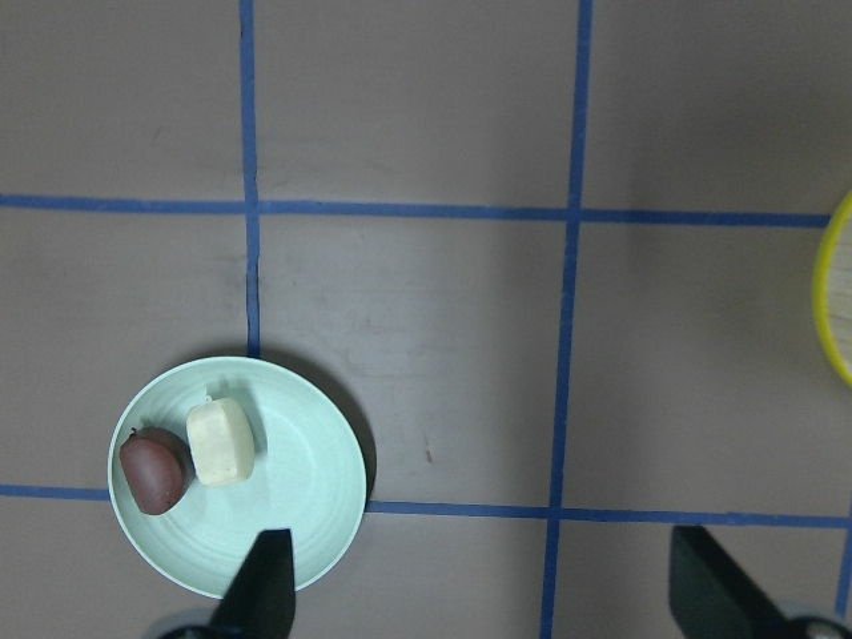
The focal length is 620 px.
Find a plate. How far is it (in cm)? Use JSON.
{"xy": [306, 486], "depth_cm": 49.8}
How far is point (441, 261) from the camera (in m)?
0.470
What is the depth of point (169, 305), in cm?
48.2
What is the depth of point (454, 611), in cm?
51.7
